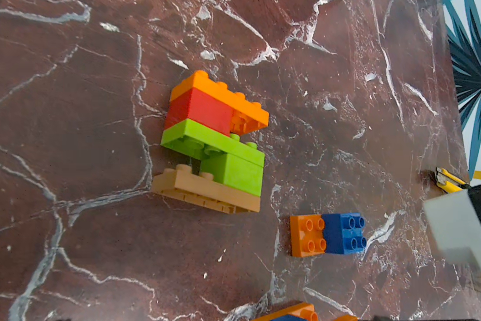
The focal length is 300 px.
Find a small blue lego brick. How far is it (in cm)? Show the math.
Location: (343, 226)
Opposite edges: (323, 235), (362, 232)
Size in the image = √((362 - 323)² + (235 - 232)²) = 39 px
True size ≈ 3.6 cm
Distance from the camera = focal length · true size / size in the image = 300 · 3.6 / 39 = 27.7 cm
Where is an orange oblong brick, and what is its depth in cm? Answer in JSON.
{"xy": [307, 224], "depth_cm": 25.7}
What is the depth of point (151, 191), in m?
0.188
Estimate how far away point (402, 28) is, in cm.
49.0
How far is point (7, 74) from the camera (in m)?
0.152
